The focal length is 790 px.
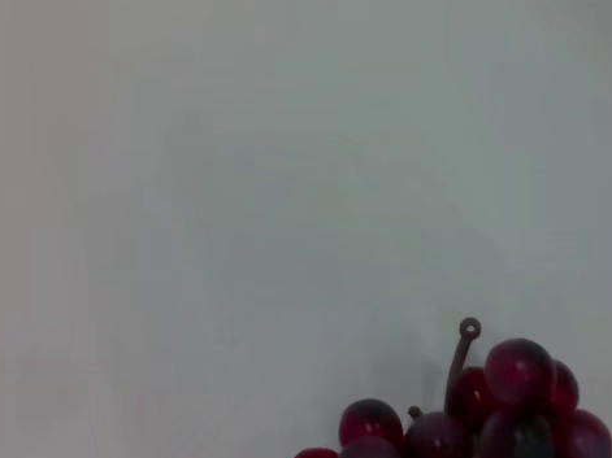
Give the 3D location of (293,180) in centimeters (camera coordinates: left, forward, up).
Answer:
(0.5, 30.0, 1.8)

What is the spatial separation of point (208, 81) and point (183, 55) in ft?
0.058

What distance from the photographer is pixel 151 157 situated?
1.018 ft

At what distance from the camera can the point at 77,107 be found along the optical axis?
0.325m

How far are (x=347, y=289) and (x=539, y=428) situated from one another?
103 mm

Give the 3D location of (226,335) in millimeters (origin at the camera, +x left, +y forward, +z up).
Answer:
(27, 276, -37)

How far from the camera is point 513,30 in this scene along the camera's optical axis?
32.1 centimetres

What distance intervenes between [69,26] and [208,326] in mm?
153

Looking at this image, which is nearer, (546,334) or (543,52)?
(546,334)

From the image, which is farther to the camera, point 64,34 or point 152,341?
point 64,34

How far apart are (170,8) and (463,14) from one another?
0.408 ft

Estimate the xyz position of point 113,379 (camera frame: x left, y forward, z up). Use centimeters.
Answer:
(6.5, 27.3, -5.1)

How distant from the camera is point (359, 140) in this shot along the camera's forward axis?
0.305 meters

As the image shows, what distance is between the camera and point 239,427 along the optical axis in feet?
0.859

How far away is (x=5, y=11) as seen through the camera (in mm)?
350

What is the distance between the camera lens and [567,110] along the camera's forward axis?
0.302 meters

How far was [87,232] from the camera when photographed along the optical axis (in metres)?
0.299

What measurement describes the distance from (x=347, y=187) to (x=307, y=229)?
0.023 meters

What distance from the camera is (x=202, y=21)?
0.337 meters

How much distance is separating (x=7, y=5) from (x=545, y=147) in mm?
237
